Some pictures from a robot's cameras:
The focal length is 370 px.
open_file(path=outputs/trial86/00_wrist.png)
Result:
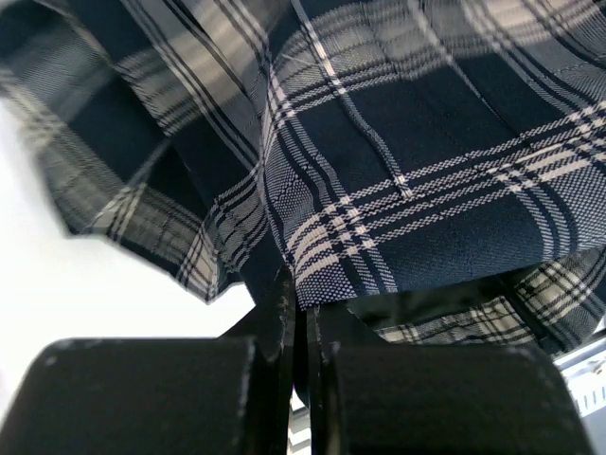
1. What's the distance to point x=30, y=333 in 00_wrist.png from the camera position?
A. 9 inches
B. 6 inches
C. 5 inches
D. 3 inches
A.
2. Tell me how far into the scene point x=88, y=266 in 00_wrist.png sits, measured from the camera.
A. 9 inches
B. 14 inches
A.
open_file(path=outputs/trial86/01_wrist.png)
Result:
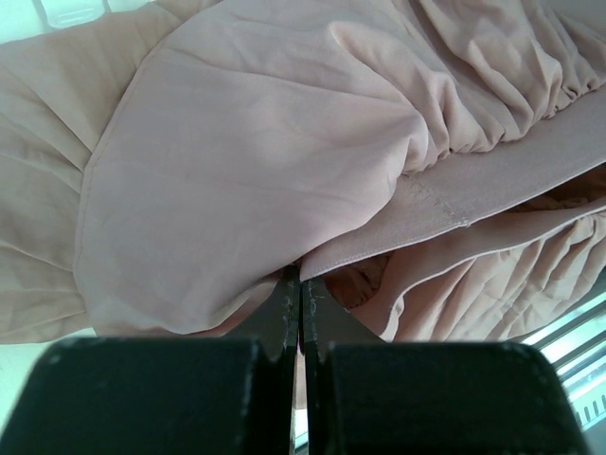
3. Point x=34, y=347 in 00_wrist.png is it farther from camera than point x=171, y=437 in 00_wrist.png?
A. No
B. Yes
B.
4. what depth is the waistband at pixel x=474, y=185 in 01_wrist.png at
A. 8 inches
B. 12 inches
A.
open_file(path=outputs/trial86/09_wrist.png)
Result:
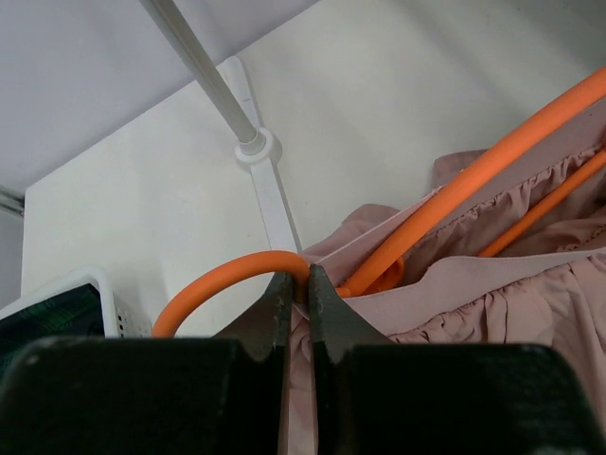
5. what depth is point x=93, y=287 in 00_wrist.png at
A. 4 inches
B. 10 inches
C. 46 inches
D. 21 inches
B.
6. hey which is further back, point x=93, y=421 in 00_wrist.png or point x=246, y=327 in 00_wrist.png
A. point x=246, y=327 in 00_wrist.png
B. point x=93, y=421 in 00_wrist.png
A.
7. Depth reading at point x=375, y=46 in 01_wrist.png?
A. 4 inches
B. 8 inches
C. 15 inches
B.
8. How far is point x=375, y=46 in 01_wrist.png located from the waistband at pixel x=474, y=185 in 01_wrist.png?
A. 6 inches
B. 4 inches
B.
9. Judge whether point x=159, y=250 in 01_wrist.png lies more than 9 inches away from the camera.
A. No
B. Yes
A.
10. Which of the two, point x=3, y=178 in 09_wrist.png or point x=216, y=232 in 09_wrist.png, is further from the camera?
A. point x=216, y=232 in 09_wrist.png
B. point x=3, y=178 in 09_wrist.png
B.
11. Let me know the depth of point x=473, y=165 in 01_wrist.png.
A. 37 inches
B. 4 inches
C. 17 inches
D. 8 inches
D.
